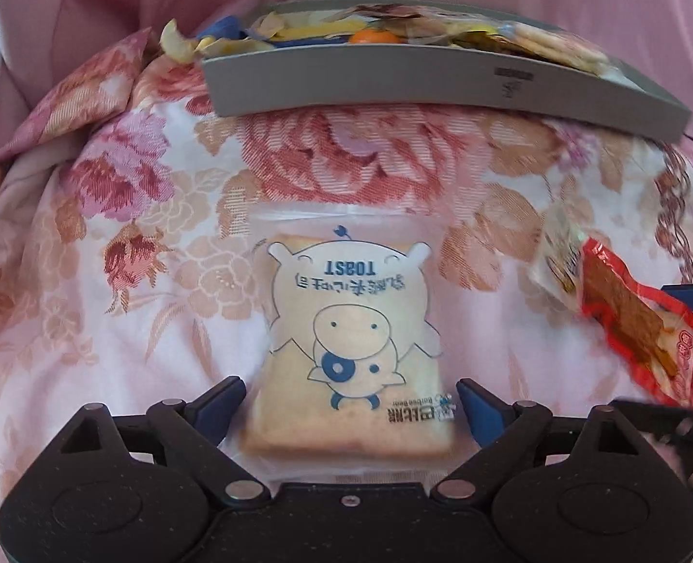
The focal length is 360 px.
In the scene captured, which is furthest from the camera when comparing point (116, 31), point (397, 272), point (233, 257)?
point (116, 31)

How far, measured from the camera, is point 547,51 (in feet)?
0.577

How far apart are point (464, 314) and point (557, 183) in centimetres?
11.8

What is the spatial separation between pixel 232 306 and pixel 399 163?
123 mm

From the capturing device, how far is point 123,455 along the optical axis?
0.061 metres

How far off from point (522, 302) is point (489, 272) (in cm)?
2.4

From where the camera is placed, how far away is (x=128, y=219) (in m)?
0.194

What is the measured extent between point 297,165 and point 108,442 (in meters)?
0.172

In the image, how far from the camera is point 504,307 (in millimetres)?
170

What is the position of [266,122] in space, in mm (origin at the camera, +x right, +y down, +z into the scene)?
(-45, -91, 190)

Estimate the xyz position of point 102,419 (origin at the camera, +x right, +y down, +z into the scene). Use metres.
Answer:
(-0.064, 0.035, 0.074)

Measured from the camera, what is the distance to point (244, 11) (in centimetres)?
29.2

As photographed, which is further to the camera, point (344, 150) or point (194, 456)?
point (344, 150)

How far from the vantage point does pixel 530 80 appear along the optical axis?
0.158 metres

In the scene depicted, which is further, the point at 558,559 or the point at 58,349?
the point at 58,349

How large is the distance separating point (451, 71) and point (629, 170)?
15.5 centimetres

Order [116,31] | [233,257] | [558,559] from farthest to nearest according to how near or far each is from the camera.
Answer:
[116,31] > [233,257] > [558,559]

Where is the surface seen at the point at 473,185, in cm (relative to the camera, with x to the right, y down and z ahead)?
(7.5, -5.8, 20.3)

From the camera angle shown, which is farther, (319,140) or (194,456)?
(319,140)

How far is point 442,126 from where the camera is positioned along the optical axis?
7.55 inches

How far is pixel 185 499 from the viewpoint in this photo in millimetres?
52

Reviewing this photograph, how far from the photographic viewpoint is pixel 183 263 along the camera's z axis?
18.6 cm

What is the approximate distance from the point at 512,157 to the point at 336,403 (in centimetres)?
17.4
